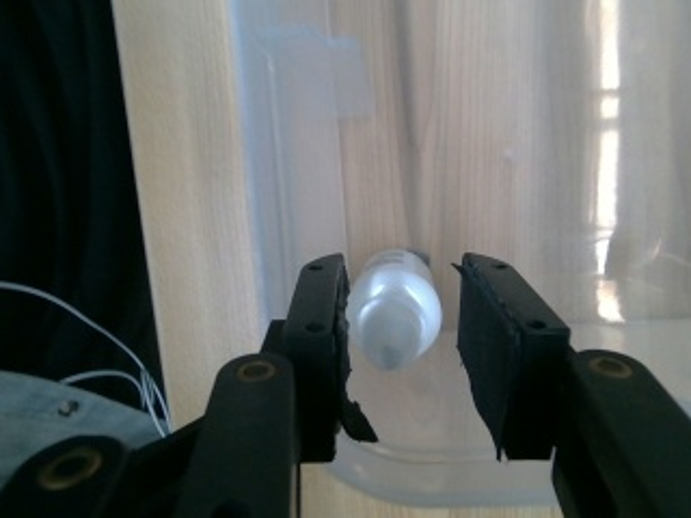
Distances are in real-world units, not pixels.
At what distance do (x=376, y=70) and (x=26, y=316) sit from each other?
0.196 meters

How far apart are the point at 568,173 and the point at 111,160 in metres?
0.200

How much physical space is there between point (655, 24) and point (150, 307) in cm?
27.2

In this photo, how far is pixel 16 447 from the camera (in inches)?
10.56

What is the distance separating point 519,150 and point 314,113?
0.084m

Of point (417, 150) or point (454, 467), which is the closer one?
point (417, 150)

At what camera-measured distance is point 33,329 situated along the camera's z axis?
0.233 meters

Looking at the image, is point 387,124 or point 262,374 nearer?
point 262,374

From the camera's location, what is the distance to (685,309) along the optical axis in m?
0.187

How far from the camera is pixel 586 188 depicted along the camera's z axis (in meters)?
0.184

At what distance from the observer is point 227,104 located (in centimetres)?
19.5

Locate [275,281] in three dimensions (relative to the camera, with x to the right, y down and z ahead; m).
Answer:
(-0.030, 0.010, 0.205)

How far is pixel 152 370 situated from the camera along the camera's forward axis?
0.956 feet

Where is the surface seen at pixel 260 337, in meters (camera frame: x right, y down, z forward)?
(-0.038, 0.035, 0.210)

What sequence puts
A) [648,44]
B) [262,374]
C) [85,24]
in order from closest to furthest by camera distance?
1. [262,374]
2. [648,44]
3. [85,24]

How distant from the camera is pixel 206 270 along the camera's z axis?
0.682ft

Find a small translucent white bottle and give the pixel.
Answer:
(394, 314)

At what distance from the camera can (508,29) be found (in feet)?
0.586
